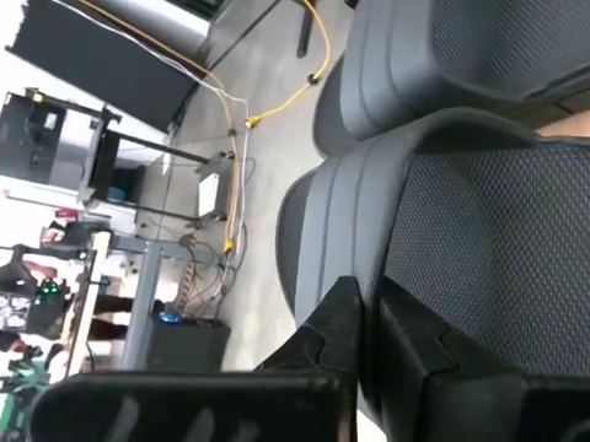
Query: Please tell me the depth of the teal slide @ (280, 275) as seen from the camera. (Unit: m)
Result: Not in view
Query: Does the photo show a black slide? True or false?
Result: True
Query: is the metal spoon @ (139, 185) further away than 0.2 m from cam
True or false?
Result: Not in the image
